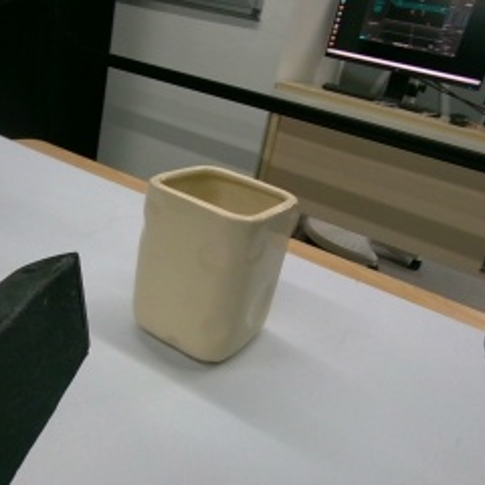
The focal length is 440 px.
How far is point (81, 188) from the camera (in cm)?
52.5
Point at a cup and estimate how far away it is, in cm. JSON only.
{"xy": [221, 217], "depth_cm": 24.1}
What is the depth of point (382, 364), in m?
0.33
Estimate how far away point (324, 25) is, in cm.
167.9
